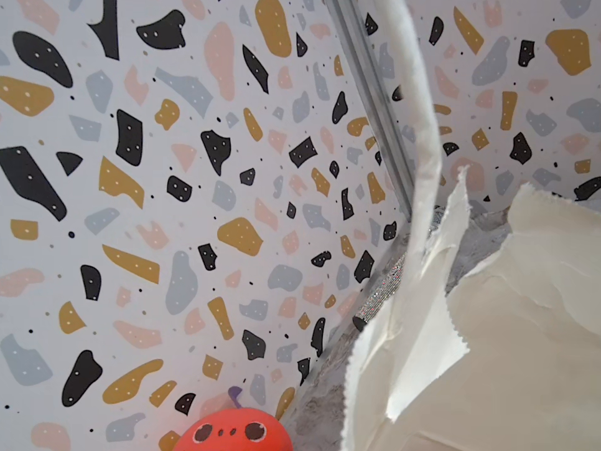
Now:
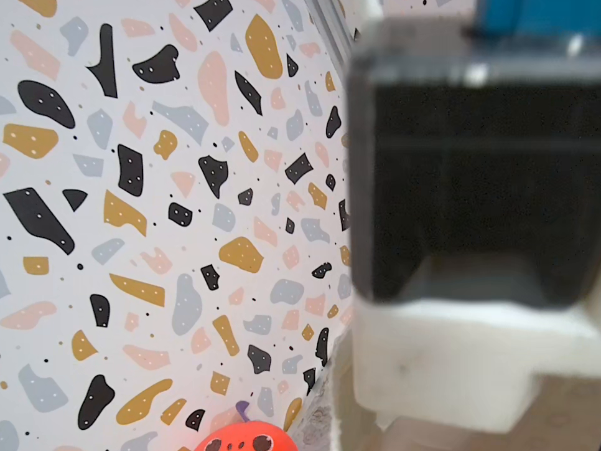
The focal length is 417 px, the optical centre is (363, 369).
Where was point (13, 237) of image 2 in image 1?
[1, 197]
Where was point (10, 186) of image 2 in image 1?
[0, 143]
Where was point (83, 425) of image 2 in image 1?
[67, 402]
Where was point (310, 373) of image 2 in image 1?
[305, 363]
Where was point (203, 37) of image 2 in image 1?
[212, 6]
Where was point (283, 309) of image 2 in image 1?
[280, 295]
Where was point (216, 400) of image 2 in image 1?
[207, 384]
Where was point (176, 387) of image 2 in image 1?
[167, 368]
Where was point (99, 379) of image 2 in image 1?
[87, 354]
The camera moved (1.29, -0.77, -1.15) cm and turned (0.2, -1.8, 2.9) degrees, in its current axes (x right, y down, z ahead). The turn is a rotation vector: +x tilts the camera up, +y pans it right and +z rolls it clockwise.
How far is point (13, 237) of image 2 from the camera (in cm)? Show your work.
In image 1: (1, 197)
Lens distortion: small, but non-square pixels can throw off triangulation
Estimated depth ≈ 36.1 cm
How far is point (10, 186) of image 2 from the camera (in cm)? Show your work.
In image 1: (0, 143)
Lens distortion: small, but non-square pixels can throw off triangulation
Estimated depth ≈ 35.9 cm
